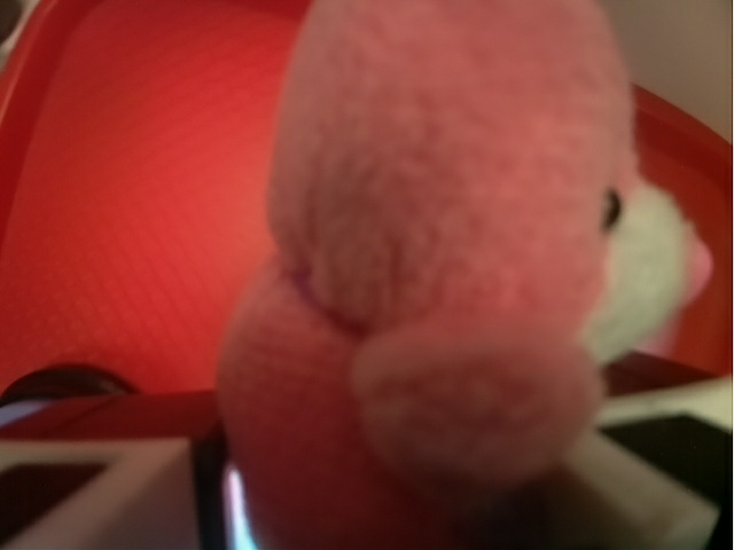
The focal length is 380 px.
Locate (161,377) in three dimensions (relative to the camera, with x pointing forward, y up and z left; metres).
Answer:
(0.162, -0.042, 0.082)

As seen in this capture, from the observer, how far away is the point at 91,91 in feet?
0.515

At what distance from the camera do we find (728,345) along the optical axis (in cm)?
19.2

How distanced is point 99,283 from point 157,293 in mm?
26

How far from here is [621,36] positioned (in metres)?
0.186

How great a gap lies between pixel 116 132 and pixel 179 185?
3.6 cm

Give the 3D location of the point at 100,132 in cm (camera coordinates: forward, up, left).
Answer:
(15.8, 6.5, 10.9)

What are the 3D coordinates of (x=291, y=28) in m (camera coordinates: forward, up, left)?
(0.166, 0.115, 0.026)

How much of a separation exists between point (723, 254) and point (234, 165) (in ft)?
0.874

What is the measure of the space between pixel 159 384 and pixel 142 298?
0.125 feet

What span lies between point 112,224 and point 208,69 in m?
0.080

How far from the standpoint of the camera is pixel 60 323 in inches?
6.19

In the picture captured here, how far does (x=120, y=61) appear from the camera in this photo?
6.23 inches

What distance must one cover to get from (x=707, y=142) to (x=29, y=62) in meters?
0.339

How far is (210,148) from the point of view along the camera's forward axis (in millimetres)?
164

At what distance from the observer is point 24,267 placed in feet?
0.508

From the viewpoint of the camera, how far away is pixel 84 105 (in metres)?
0.157

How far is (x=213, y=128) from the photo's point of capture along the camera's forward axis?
16.4 cm
